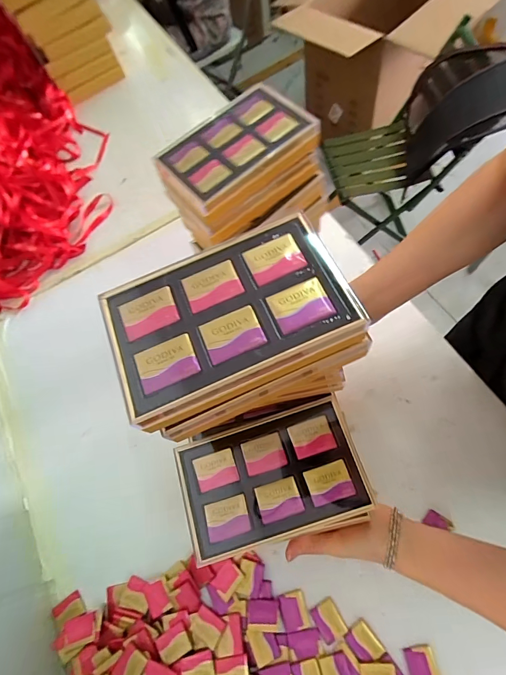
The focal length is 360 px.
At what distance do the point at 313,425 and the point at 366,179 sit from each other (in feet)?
3.634

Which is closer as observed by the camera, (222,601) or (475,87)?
(222,601)

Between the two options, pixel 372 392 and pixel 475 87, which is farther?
pixel 475 87

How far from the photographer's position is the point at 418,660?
1.383 ft

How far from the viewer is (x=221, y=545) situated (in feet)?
1.046

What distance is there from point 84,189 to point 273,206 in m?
0.571

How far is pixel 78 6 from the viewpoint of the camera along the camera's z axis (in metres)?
0.822

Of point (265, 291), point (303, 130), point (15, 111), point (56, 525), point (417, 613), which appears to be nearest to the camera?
point (265, 291)

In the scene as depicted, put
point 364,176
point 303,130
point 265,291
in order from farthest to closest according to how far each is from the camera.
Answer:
point 364,176 > point 303,130 > point 265,291

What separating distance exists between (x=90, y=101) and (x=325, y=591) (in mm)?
1220

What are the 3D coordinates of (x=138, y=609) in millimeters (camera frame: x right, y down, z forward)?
(-154, 364, 477)

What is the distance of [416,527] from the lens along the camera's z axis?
0.353 metres

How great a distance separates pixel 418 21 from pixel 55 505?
175.5cm

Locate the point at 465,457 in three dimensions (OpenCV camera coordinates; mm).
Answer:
(306, 173, 511)

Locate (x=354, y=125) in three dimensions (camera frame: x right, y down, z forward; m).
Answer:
(0.454, -0.949, 1.594)

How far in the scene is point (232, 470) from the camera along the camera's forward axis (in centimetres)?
34.0

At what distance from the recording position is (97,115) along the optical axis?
37.06 inches

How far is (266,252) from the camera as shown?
0.855 feet

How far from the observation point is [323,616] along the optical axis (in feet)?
1.484

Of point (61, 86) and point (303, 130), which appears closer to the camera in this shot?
point (303, 130)

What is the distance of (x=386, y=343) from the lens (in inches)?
22.03

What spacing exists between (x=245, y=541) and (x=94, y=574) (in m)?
0.345

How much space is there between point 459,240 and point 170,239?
547 mm
